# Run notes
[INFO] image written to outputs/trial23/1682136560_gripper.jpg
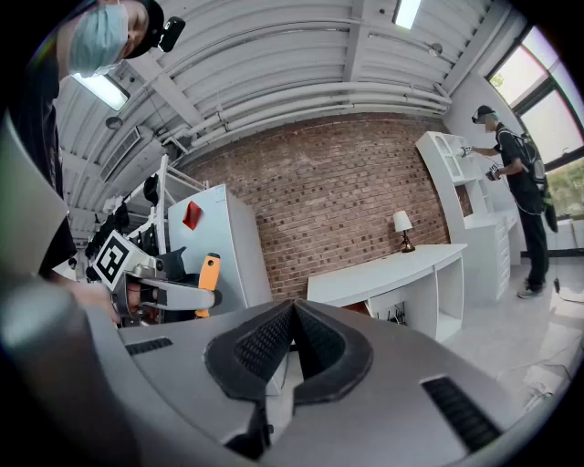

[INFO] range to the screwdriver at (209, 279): 0.19 metres
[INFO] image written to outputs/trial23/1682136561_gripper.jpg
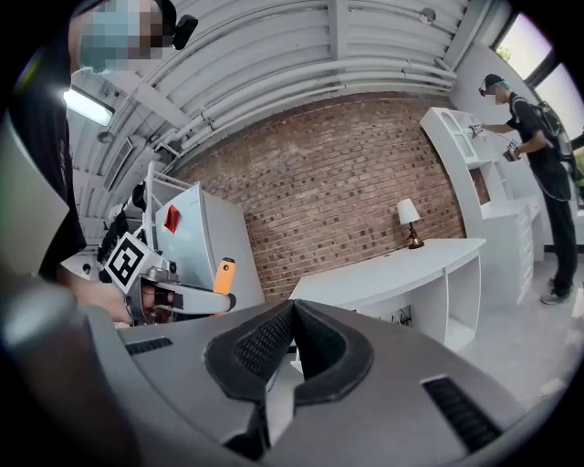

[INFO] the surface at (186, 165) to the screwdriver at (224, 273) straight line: 2.33 metres
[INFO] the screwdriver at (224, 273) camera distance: 0.20 metres
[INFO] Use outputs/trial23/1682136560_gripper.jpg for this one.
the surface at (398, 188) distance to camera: 1.32 metres
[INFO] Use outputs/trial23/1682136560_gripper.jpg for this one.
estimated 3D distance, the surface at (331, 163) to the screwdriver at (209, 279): 1.58 metres
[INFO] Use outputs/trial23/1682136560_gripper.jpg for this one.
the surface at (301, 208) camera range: 1.39 metres
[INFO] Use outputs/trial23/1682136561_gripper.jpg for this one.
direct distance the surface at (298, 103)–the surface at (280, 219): 1.47 metres
